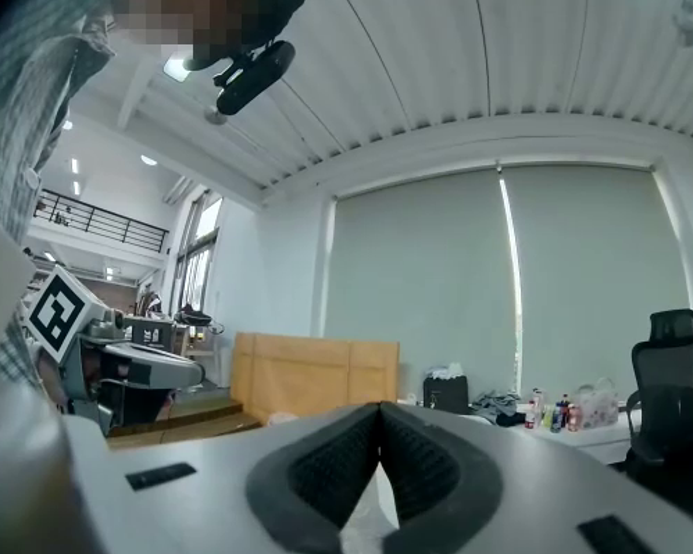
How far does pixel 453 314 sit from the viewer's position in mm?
1495

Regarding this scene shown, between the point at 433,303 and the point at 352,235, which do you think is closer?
the point at 433,303

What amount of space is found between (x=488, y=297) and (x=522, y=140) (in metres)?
1.401

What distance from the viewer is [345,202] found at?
2.338 m

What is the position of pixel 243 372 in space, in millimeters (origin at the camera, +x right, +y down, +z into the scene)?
(-1214, 1066, 2192)

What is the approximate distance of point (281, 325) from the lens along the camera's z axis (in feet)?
6.989

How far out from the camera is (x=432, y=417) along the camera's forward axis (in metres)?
0.080

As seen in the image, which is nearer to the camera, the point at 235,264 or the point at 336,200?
the point at 336,200

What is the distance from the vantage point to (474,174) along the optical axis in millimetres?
1637

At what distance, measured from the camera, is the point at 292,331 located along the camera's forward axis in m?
2.029

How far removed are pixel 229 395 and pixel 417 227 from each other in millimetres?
2820

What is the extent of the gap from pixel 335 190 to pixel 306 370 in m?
1.899

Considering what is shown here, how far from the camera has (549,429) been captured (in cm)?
76.7

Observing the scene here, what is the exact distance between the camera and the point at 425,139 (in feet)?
5.455

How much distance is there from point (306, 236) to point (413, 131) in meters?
1.485

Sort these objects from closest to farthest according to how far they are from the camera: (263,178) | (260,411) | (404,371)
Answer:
(404,371) < (260,411) < (263,178)

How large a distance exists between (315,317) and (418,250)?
1.138 metres

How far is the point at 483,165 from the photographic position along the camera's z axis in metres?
1.553

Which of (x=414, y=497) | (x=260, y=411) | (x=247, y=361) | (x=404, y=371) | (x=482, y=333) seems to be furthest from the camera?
(x=247, y=361)

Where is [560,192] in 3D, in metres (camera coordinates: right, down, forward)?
(1.748, -0.792, 1.195)

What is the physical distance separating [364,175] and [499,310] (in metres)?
1.788

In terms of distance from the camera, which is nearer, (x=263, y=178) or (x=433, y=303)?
(x=433, y=303)

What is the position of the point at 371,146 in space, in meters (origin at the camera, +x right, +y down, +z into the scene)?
(0.217, -1.315, 1.960)
